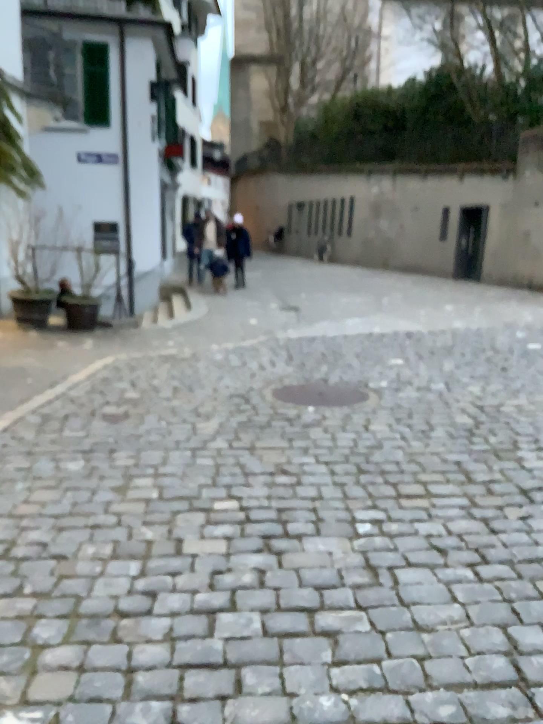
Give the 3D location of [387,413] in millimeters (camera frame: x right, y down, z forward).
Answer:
(828, 416, 4309)

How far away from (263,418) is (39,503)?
1674 mm

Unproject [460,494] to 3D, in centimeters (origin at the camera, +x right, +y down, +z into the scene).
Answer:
(92, 68, 294)

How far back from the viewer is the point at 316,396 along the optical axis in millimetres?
4727

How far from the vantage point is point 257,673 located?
5.83 feet

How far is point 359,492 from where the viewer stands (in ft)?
9.83

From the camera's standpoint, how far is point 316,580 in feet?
7.35

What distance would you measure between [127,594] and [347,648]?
788mm

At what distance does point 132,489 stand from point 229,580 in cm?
94

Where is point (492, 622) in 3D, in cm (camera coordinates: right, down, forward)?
(73, 88, 200)

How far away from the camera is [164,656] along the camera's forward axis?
1.84 m

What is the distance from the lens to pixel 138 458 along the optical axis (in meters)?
3.39

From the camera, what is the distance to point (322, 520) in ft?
8.88

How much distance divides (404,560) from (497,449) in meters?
1.43

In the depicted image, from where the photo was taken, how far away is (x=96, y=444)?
11.9 ft

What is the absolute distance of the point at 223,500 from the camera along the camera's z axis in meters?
2.89

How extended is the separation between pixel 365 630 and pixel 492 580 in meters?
0.58

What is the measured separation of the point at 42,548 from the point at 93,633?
2.04ft
